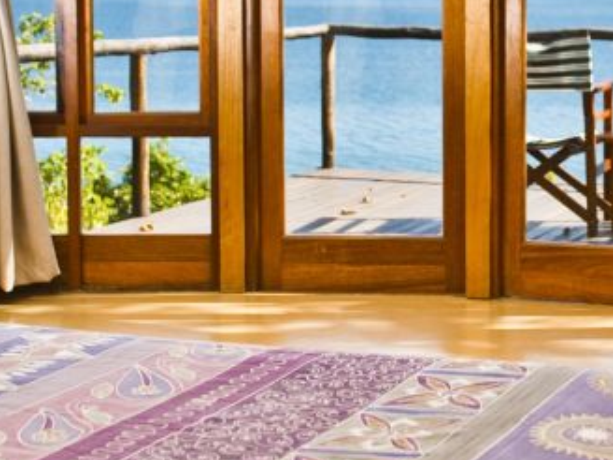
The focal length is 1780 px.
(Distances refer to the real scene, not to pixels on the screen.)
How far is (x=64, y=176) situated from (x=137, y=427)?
154 inches

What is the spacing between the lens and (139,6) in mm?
6094

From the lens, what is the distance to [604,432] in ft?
7.54

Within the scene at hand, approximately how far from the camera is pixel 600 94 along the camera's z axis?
18.9 ft

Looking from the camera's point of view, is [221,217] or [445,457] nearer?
[445,457]

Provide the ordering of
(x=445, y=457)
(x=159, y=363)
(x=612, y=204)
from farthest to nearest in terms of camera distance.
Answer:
(x=612, y=204) > (x=159, y=363) > (x=445, y=457)

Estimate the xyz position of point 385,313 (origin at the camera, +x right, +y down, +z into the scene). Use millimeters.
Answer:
(256, 268, 5746)

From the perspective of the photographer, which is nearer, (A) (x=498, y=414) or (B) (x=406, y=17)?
(A) (x=498, y=414)

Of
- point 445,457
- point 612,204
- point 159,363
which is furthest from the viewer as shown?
point 612,204

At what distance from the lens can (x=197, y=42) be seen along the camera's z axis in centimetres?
611

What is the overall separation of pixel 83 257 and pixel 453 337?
152 cm

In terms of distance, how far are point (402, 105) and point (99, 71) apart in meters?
1.03

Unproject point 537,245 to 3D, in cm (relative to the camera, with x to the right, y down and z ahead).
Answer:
(77, 5, 591)

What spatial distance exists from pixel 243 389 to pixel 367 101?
3545 mm

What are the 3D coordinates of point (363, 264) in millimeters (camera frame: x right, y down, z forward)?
(197, 119, 6135)

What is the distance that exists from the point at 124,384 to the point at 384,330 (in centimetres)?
292

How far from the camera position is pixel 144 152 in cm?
615

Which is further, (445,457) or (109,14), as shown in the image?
(109,14)

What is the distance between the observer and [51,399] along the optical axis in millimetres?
2491

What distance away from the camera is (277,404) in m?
2.46

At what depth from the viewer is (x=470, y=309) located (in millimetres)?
5794

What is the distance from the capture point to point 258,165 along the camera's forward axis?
20.1ft

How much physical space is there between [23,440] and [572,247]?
3789mm
